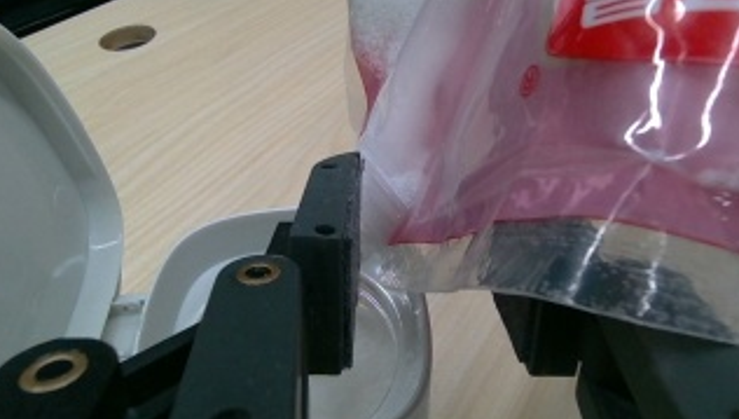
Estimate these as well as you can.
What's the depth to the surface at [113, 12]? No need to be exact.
50 centimetres
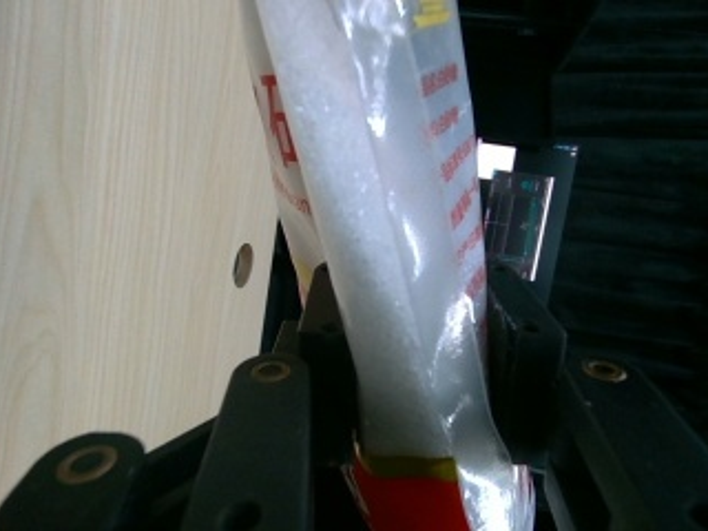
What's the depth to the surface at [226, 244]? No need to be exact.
48 centimetres
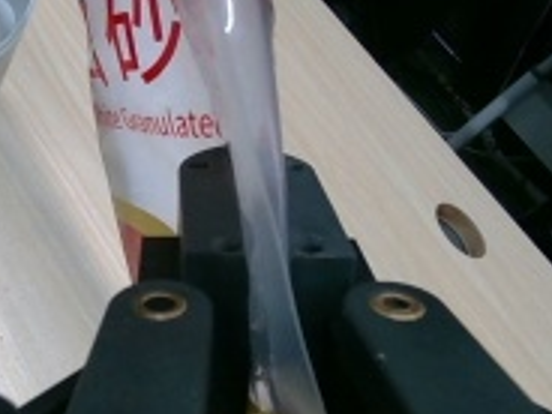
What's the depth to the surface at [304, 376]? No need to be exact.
8 centimetres
